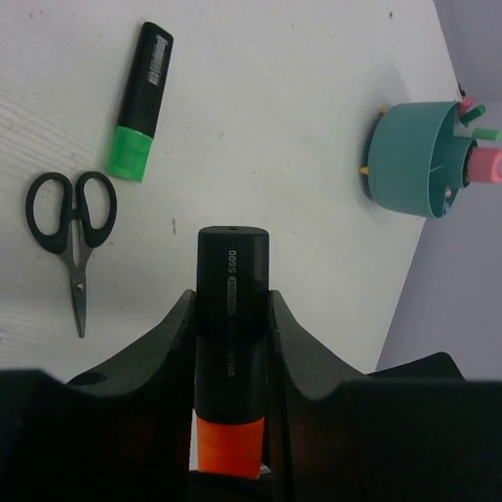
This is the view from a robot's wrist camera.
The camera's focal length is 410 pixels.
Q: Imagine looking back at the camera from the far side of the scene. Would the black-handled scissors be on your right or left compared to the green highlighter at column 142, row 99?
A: right
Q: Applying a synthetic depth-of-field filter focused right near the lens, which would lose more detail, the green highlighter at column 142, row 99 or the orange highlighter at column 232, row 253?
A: the green highlighter
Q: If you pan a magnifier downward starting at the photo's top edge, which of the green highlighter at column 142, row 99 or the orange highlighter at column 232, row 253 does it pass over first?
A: the green highlighter
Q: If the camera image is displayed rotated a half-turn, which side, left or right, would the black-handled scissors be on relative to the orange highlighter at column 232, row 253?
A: right
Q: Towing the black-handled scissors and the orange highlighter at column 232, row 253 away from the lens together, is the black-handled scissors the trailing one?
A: no
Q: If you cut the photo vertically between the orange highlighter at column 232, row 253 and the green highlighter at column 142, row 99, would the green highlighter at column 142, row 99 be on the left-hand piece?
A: yes
